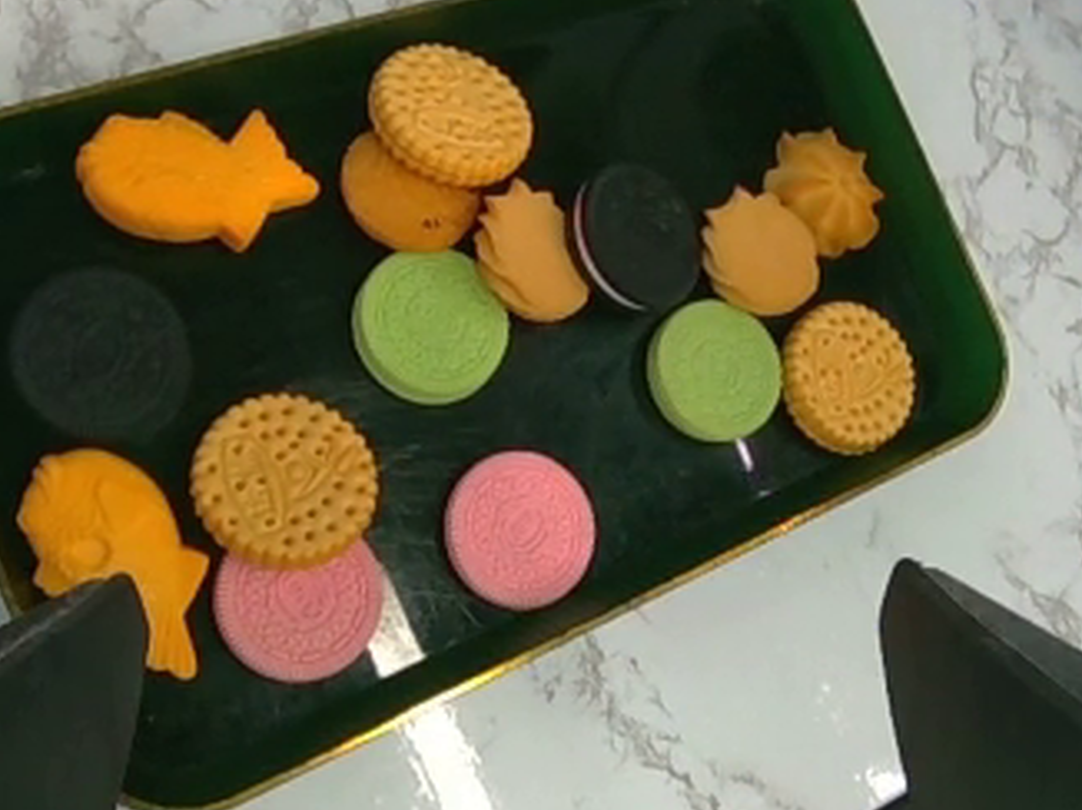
(1) Seen from the reverse side of a transparent slide of this photo, which side of the orange cookie located at x=403, y=207 is the round black cookie located at x=97, y=356 on: left or right?
Solution: right
(2) Scanning sideways across the image, starting from which edge, left or right, would the round black cookie located at x=97, y=356 turn up later?
Solution: right
(3) If pixel rows were numbered from the bottom of the photo upward, which of the orange cookie located at x=403, y=207 or the round black cookie located at x=97, y=356 would sit on a lower-numbered row?
Solution: the round black cookie
(4) For a loop over y counting up from 0 in top-left-origin pixel coordinates, which is reached first, the orange cookie located at x=403, y=207 or the round black cookie located at x=97, y=356?
Solution: the orange cookie
